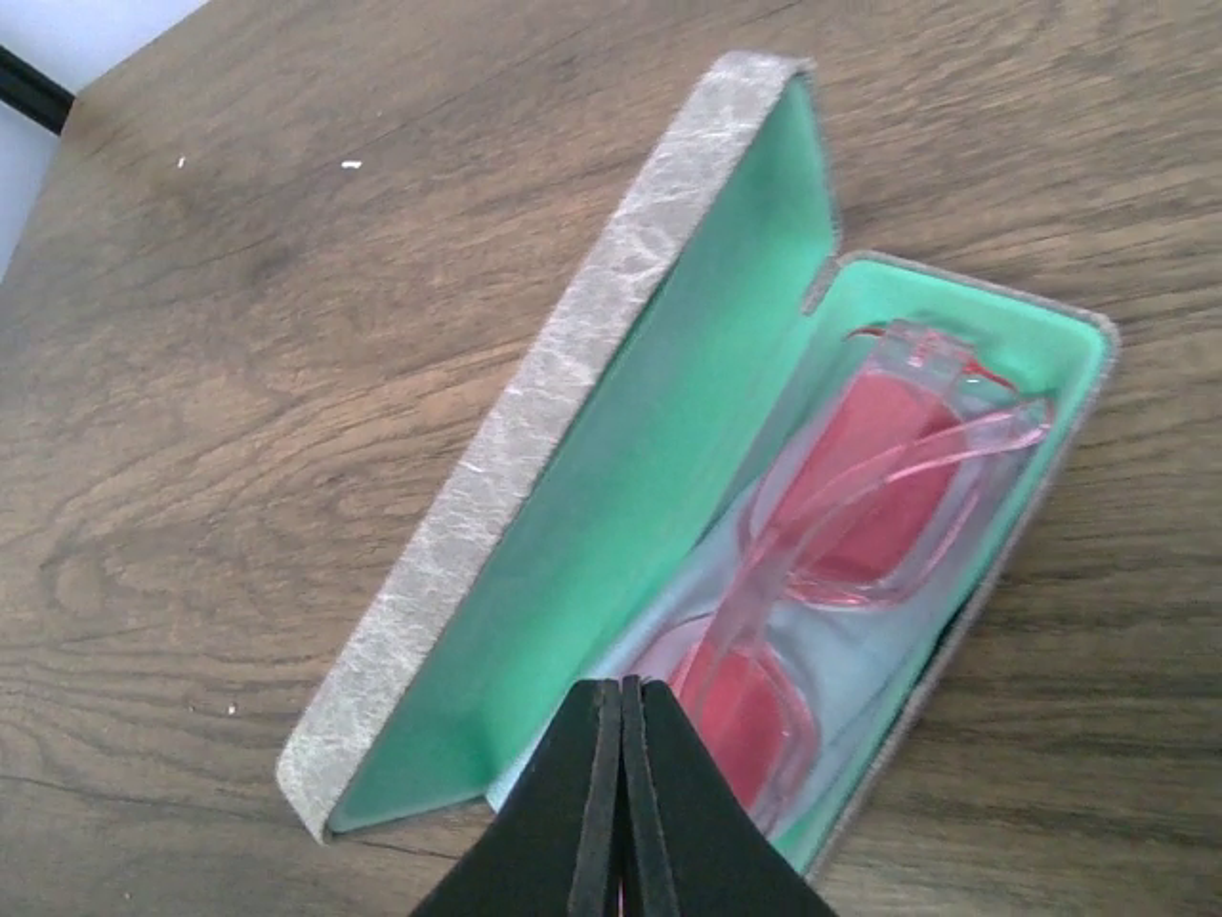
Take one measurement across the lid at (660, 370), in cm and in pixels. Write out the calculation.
Real span ≈ 15.6 cm
Edge pixels: (378, 822), (816, 122)
Span in pixels = √((816 - 378)² + (822 - 122)²) = 826 px
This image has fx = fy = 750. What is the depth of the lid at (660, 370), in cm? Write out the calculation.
Distance = focal length · real span / span in pixels = 750 · 15.6 / 826 = 14.2 cm
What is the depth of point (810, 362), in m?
0.183
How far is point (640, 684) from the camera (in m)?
0.091
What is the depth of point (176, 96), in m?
0.509
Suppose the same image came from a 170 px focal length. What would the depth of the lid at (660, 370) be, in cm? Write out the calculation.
Distance = focal length · real span / span in pixels = 170 · 15.6 / 826 = 3.2 cm
